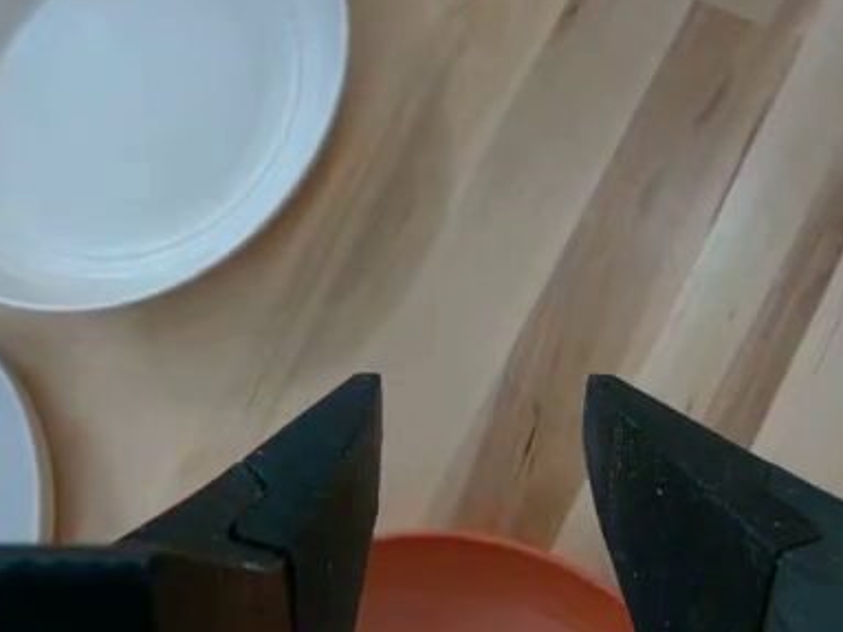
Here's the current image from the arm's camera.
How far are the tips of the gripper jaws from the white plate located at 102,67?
26.6 centimeters
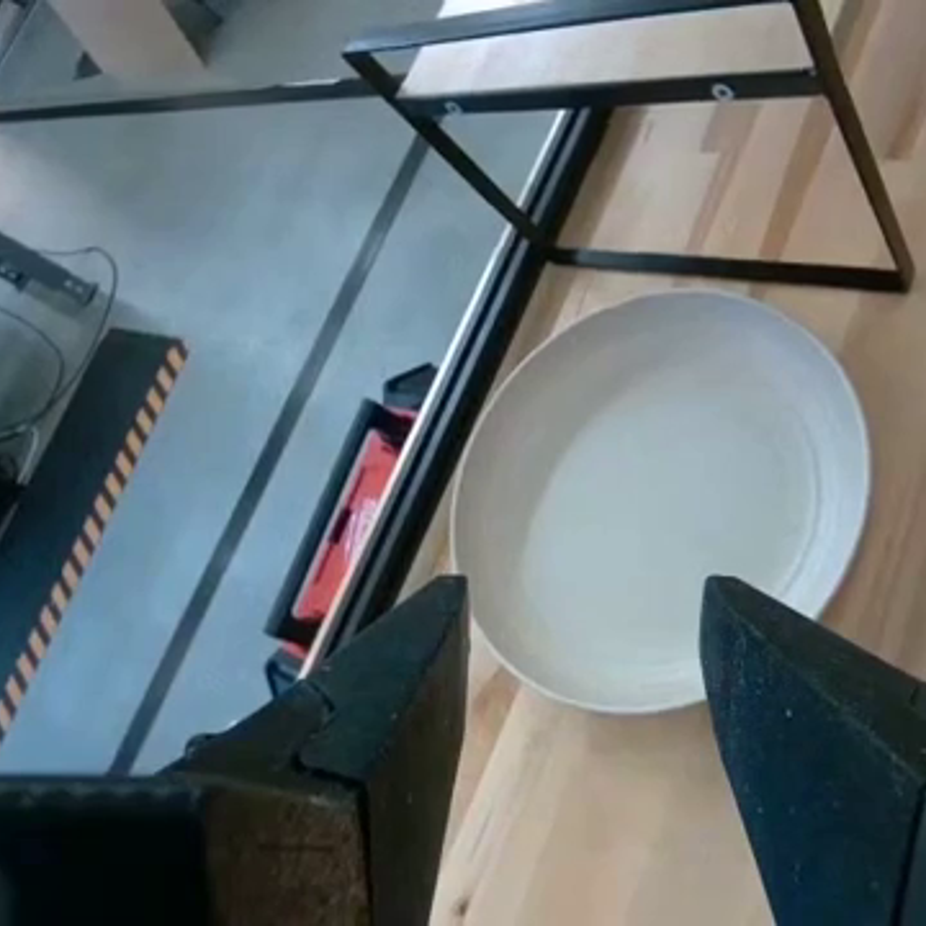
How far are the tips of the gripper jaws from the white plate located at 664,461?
30.0 centimeters
